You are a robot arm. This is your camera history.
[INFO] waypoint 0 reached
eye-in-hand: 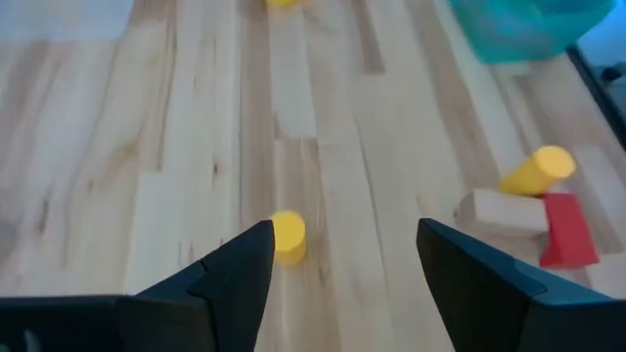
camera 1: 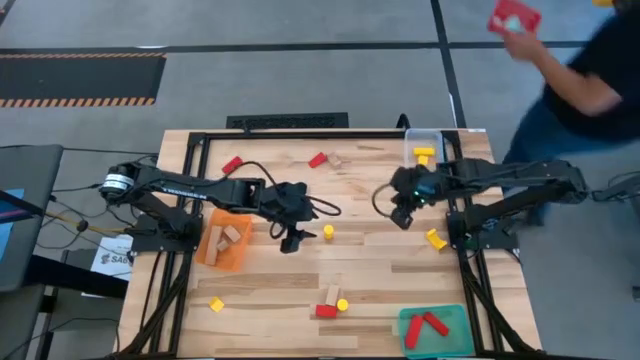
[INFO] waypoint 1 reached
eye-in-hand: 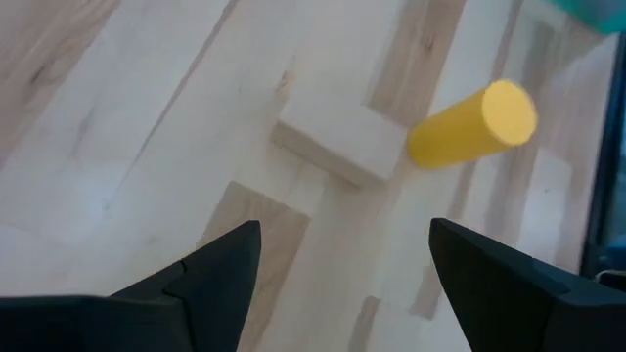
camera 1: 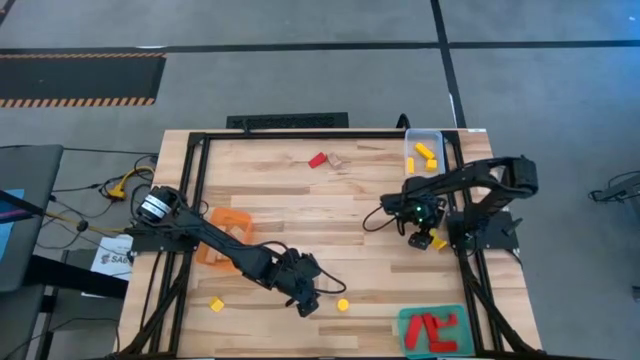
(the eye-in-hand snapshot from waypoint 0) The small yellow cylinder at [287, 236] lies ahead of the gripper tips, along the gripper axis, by 9.8 centimetres.
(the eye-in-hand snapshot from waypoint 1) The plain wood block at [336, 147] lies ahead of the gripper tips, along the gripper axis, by 4.8 centimetres.
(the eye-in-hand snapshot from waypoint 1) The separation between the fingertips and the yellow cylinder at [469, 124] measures 8.1 centimetres.
